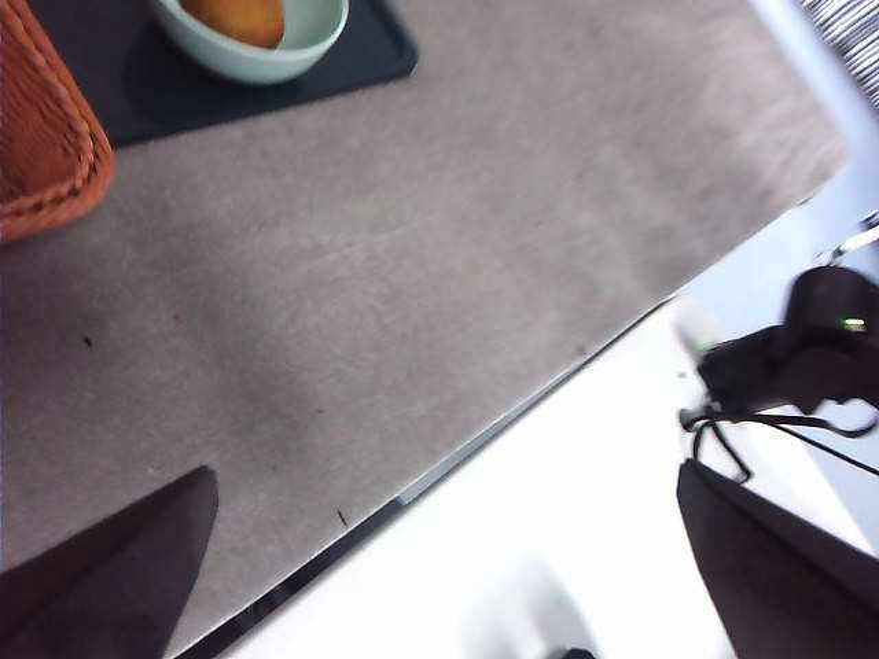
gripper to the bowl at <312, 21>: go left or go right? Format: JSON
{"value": "left"}
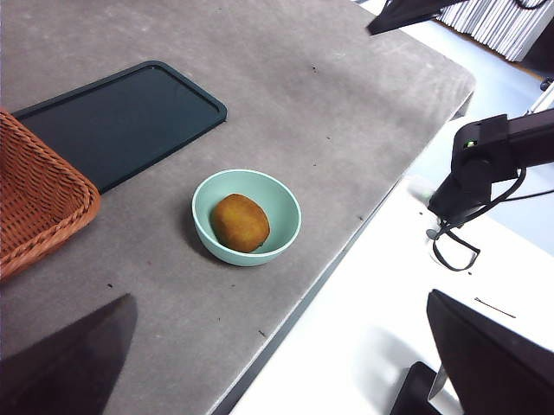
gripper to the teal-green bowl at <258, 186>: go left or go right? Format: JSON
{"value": "left"}
